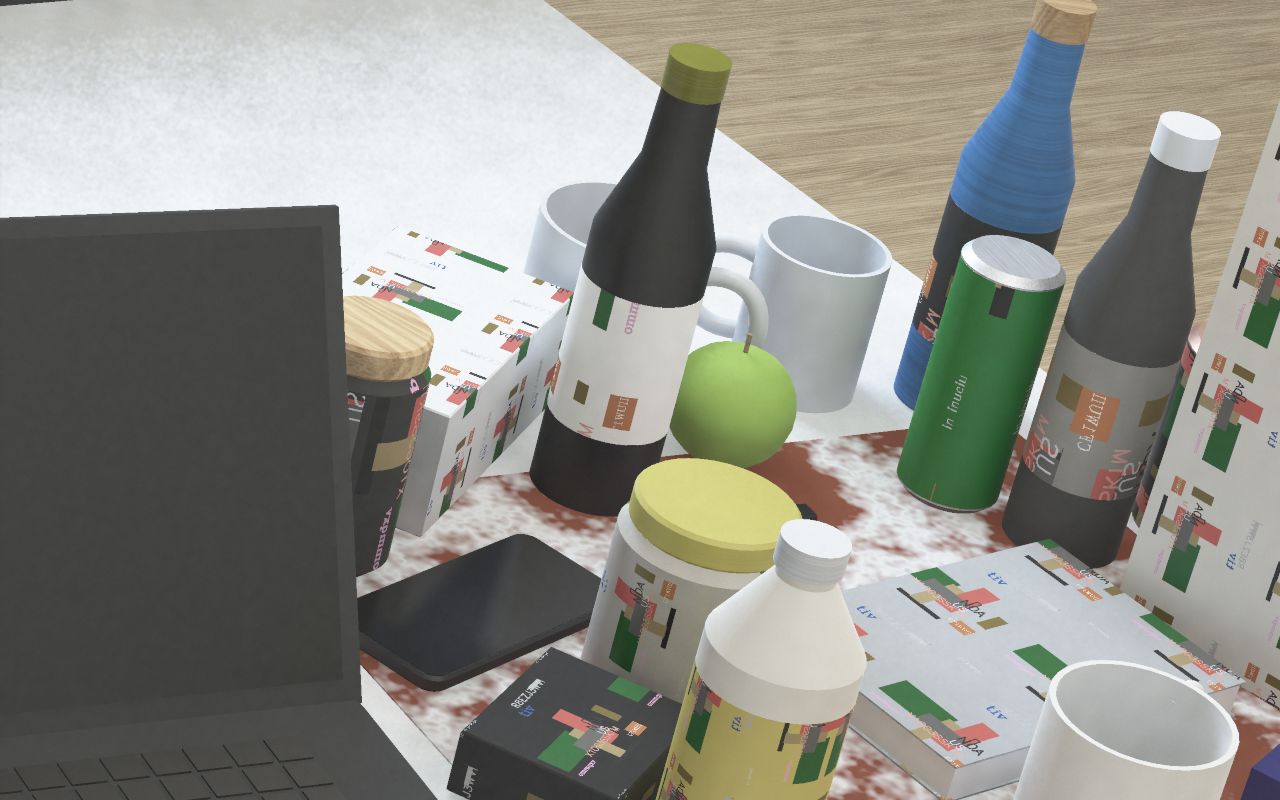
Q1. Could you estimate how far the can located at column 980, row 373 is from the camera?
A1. 2.17 metres, roughly.

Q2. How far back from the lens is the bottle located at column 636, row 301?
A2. I'd say 2.07 metres.

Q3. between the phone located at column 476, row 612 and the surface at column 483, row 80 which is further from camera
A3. That's the surface at column 483, row 80.

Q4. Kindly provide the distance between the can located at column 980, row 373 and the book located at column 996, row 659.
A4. Roughly 0.18 metres.

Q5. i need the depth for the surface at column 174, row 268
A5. About 1.86 metres.

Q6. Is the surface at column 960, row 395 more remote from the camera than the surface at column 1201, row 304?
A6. no

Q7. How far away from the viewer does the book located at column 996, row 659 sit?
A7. 2.05 metres from the camera.

